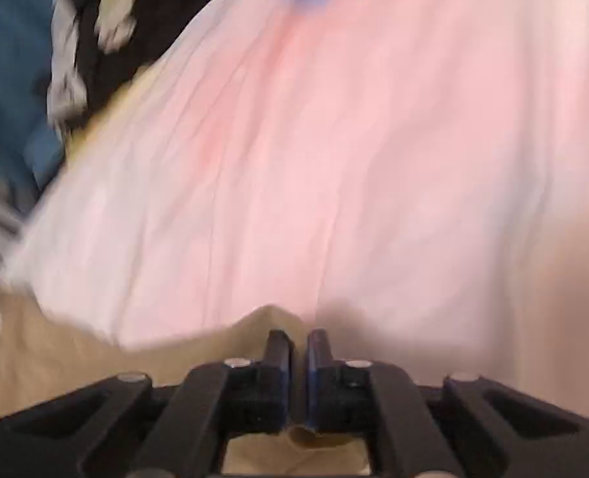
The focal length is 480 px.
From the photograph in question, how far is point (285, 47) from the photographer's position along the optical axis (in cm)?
28.8

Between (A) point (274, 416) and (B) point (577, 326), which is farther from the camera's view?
(B) point (577, 326)

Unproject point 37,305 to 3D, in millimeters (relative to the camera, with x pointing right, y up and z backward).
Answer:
(-216, -57, -363)

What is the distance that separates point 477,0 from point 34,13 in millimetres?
1311

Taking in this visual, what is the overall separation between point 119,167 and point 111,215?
43 mm

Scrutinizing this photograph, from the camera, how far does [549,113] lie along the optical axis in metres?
0.16

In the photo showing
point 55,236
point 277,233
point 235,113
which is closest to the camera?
point 277,233

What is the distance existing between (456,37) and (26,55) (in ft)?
4.39

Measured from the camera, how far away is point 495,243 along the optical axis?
0.15m

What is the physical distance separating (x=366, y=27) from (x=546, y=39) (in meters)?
0.11

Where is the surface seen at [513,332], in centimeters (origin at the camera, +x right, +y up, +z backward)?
(6.8, -2.9, -13.7)

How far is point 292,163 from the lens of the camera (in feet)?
0.80

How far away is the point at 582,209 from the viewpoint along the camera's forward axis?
0.14 metres

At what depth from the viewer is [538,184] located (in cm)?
15.3

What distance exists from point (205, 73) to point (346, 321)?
233 millimetres

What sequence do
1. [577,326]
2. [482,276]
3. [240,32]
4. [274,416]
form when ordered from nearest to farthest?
[274,416] < [577,326] < [482,276] < [240,32]

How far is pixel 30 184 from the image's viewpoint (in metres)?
1.15

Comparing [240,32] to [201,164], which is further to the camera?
[240,32]

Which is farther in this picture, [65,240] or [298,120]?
[65,240]

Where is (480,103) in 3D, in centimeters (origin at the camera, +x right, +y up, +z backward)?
(7.7, 5.6, -18.4)

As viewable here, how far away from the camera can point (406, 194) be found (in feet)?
0.62

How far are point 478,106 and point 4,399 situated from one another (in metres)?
0.35

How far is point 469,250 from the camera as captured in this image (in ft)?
0.52
